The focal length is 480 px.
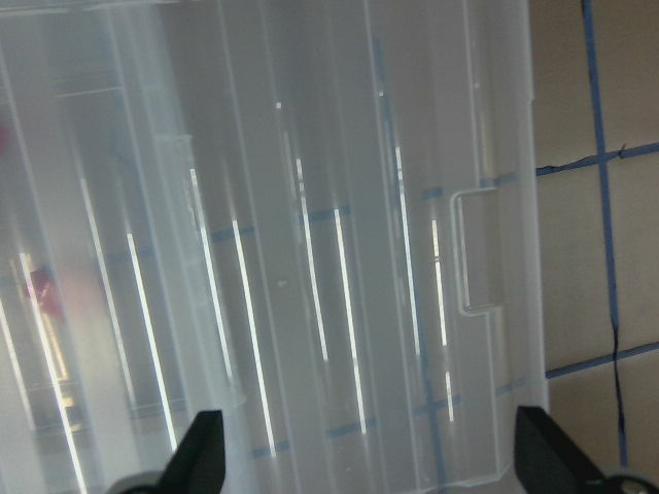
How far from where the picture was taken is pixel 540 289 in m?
0.543

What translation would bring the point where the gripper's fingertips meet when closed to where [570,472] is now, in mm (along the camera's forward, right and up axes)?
(-49, 44, 7)

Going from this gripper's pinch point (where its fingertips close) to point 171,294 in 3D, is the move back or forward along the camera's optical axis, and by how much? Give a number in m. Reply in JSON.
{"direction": "forward", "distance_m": 0.305}

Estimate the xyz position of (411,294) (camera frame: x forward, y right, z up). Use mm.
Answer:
(517, 82, -56)

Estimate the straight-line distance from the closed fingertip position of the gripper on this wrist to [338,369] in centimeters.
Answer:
36.6

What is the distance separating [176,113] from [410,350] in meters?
0.343

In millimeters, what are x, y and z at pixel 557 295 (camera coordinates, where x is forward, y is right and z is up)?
(548, 256, -60)

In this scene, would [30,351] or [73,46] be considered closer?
[73,46]

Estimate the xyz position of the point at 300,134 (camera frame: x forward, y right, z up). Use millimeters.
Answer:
(471, -35, 108)

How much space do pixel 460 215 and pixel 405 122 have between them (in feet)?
0.380

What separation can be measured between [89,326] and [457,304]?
37.9 cm

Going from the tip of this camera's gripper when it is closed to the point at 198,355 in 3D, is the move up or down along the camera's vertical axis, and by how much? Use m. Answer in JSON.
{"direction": "down", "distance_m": 0.052}

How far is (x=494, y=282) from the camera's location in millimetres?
532

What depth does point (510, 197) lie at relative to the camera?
51.8cm

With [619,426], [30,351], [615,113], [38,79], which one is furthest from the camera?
[619,426]

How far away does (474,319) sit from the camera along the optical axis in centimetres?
53.5

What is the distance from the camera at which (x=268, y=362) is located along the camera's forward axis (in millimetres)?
502

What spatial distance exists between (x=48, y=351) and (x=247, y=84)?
12.51 inches

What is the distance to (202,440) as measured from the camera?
0.125 metres

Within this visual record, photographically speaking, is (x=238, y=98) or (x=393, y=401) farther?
(x=393, y=401)

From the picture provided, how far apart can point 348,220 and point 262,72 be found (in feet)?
0.549

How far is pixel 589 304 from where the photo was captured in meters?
0.557

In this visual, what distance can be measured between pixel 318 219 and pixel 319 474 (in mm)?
287

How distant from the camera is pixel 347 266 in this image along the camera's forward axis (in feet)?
1.641

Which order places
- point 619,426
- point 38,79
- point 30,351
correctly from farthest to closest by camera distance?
point 619,426
point 30,351
point 38,79

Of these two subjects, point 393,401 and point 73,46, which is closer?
point 73,46

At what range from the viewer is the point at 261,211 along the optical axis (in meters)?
0.476
